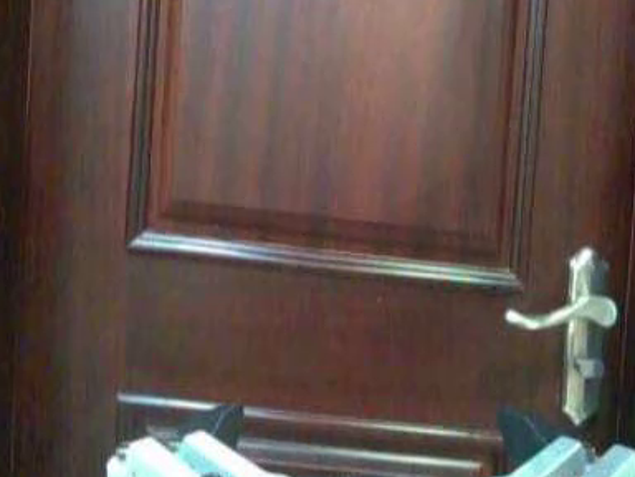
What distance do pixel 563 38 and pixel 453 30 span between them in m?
0.122

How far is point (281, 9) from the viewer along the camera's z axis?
598 mm

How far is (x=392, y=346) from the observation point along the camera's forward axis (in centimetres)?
59.7

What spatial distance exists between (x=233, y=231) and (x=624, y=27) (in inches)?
18.34

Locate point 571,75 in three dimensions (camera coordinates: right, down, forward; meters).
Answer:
(0.283, -0.136, 0.584)

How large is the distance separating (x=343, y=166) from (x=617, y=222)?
31.0cm

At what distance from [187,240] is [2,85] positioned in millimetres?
216

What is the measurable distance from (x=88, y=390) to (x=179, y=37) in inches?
12.18

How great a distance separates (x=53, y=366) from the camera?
610 millimetres

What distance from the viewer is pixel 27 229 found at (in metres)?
0.605

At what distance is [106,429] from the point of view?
24.02 inches

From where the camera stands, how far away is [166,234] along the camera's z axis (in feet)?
1.982

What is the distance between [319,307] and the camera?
599mm

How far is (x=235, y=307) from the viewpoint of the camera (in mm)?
603

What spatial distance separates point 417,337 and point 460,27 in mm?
262

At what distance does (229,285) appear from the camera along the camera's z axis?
603mm

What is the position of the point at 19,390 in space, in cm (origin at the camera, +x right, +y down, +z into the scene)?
(-32.8, 12.5, 60.9)

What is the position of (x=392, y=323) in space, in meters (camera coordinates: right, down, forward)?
(0.084, 0.071, 0.596)
